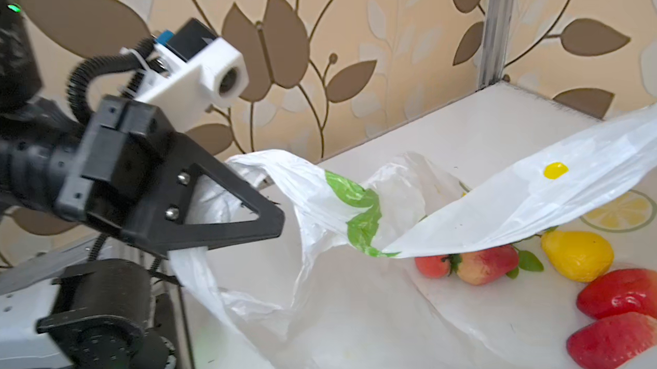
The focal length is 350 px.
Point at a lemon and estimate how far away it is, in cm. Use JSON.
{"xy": [579, 251], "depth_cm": 37.0}
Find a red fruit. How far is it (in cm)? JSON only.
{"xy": [617, 337], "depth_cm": 31.0}
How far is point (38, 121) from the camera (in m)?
0.199
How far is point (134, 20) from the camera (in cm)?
47.5
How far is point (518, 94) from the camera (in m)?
0.676
